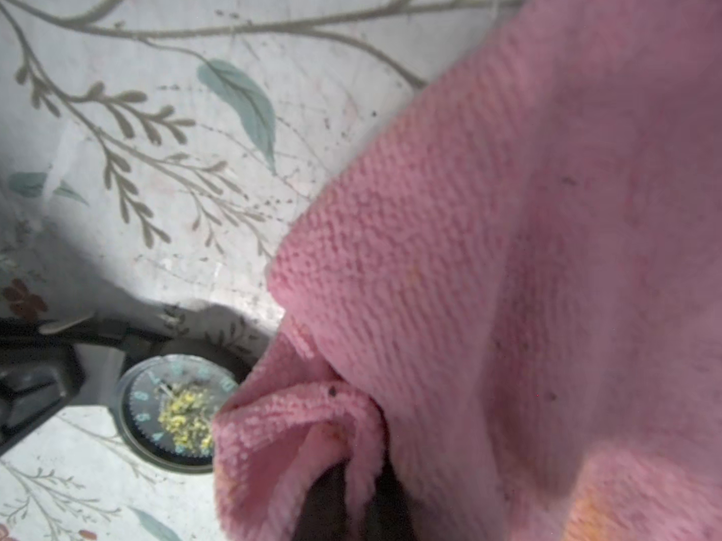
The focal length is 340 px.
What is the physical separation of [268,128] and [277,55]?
0.049 feet

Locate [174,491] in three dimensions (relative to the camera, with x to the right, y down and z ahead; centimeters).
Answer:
(-6.9, 7.6, 12.6)

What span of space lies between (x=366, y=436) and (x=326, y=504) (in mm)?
14

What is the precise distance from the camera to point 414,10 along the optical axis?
0.228 ft

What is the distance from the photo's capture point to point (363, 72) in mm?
74

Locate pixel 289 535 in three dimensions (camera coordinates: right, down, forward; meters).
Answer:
(-0.015, 0.052, 0.072)

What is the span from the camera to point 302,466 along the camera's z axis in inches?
2.93

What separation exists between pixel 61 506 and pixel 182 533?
0.174ft

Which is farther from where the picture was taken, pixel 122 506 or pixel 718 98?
pixel 122 506

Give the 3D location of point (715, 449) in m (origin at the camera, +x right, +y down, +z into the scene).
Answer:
(0.087, 0.041, 0.085)

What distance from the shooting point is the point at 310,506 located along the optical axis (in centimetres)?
7.1

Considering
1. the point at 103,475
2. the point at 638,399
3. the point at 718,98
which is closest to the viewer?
the point at 718,98

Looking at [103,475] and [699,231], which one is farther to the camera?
[103,475]

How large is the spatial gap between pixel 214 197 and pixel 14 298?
3.14 inches

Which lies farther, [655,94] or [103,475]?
[103,475]

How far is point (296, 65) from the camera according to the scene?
2.98 inches

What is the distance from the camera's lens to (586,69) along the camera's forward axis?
65mm

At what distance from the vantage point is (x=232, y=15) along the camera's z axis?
0.07 m

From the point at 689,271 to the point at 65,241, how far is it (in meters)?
0.16

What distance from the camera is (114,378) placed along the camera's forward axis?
9.8cm

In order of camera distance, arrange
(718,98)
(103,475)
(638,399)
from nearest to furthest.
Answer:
1. (718,98)
2. (638,399)
3. (103,475)

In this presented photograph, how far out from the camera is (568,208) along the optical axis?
0.07m
